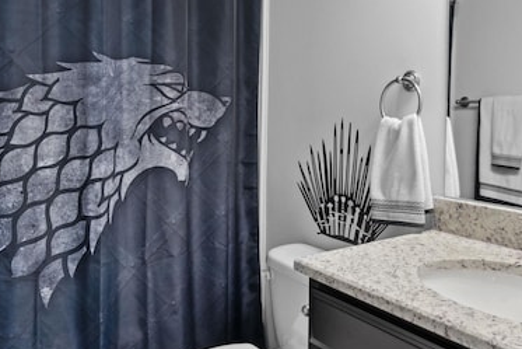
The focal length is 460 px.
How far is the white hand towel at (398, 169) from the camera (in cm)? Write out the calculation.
Endpoints: (394, 117), (404, 224)
Actual size ≈ 31.6 cm
Size in the image = √((404 - 394)² + (224 - 117)²) = 107 px
Depth = focal length × actual size / size in the image = 460 × 31.6 / 107 = 135.9 cm
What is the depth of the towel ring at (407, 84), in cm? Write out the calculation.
Endpoints: (415, 71), (415, 113)
Actual size ≈ 13.2 cm
Size in the image = 113 - 71 = 42 px
Depth = focal length × actual size / size in the image = 460 × 13.2 / 42 = 144.6 cm
